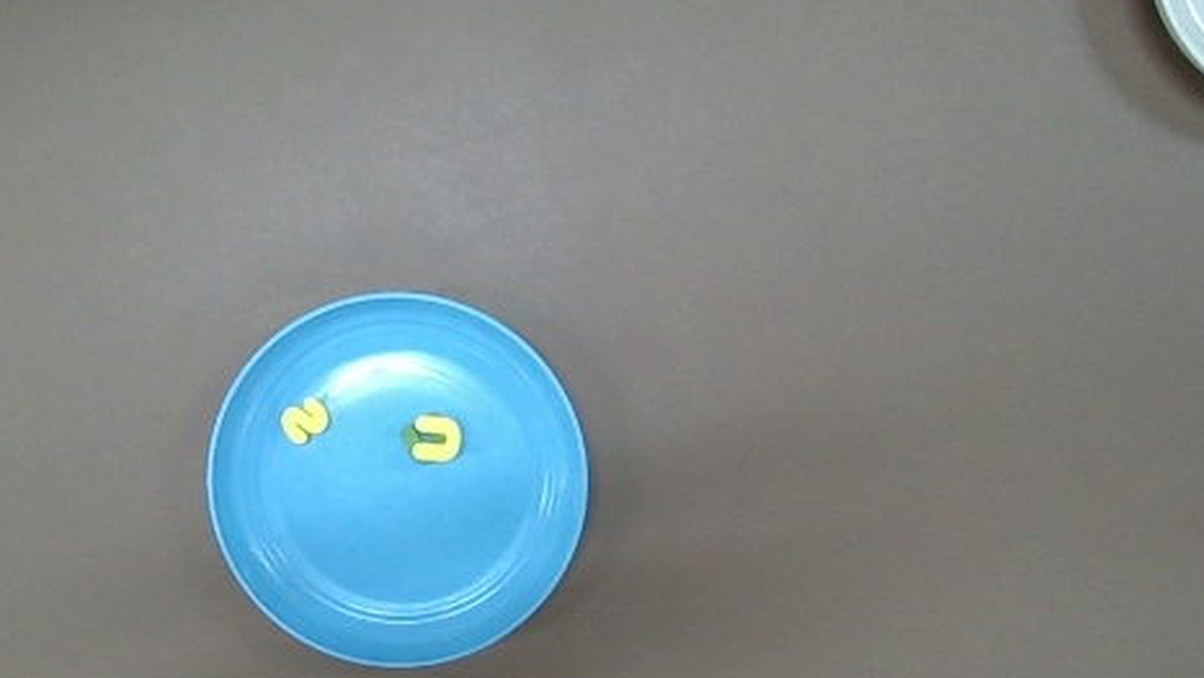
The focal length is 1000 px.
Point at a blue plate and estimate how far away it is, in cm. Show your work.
Location: (398, 473)
Edges: (210, 480), (586, 480)
Size in the image = 586 - 210 = 376 px
True size: about 19.7 cm
Depth = focal length * true size / size in the image = 1000 * 19.7 / 376 = 52.4 cm
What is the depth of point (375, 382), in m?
0.53
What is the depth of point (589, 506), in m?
0.55
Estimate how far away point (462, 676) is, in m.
0.56
